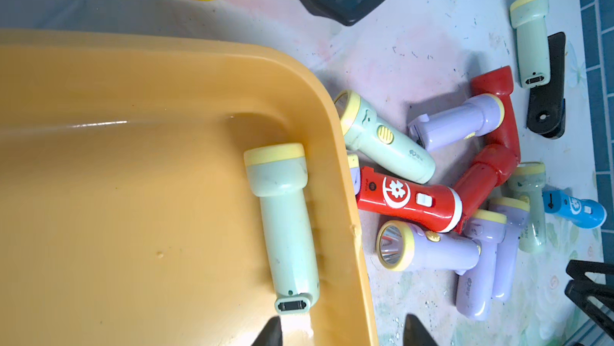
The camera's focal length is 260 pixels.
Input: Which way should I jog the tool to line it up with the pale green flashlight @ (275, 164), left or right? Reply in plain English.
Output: Relative to the end effector, the pale green flashlight @ (275, 164) falls on the left.
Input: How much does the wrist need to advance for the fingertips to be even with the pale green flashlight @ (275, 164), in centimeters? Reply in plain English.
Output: The forward offset of the pale green flashlight @ (275, 164) from the gripper's fingertips along the tool axis is 10.3 centimeters.
